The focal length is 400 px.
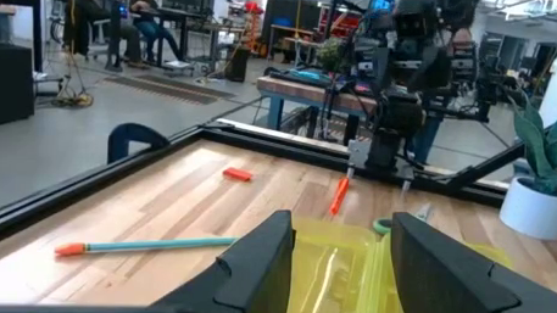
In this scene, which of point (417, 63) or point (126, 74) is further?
point (126, 74)

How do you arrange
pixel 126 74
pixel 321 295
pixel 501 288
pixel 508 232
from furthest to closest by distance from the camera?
pixel 126 74 > pixel 508 232 > pixel 321 295 > pixel 501 288

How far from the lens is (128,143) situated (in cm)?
69.0

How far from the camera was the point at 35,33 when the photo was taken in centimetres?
402.7

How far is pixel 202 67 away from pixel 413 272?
18.921 ft

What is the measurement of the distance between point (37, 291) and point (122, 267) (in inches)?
2.76

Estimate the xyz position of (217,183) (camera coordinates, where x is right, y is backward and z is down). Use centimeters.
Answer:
(-9.3, -62.1, 4.2)

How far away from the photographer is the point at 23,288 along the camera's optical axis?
348mm

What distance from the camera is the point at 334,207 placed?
0.587 meters

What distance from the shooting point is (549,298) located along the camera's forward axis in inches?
2.31

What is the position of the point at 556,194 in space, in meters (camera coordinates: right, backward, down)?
(0.452, -0.600, 0.061)

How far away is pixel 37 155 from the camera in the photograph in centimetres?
281.2

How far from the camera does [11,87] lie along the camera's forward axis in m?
3.230

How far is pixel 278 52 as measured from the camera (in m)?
4.520

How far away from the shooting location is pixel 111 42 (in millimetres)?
5169

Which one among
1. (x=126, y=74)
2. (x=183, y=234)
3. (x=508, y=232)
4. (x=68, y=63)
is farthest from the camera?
(x=126, y=74)

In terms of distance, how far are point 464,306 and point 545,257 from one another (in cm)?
60.1

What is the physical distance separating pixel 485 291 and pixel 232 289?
0.041 meters

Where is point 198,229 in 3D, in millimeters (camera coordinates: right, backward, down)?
(-95, -480, 88)

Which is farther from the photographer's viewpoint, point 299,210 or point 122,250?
point 299,210

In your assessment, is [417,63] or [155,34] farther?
[155,34]

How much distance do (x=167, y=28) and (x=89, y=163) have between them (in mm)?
3042

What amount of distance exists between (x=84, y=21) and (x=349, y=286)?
5.202m
